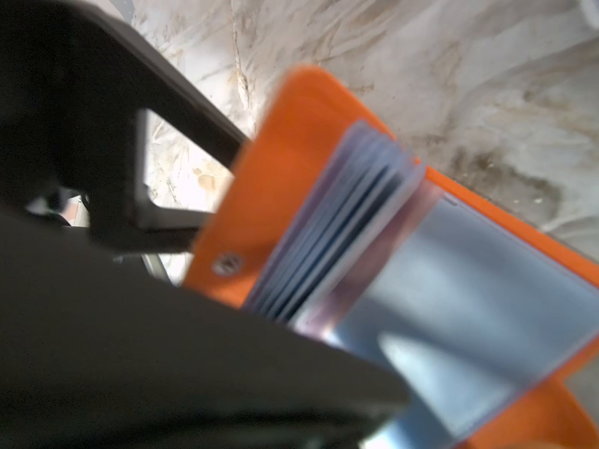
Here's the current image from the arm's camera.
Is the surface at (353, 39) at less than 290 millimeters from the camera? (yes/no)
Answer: yes
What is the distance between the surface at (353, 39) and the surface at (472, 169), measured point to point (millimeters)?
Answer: approx. 87 millimeters
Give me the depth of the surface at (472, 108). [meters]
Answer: approx. 0.094 meters
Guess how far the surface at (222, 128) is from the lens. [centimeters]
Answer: approx. 6.9 centimeters
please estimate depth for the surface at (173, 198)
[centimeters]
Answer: approx. 24.9 centimeters
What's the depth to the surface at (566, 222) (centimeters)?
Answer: approx. 7.7 centimeters
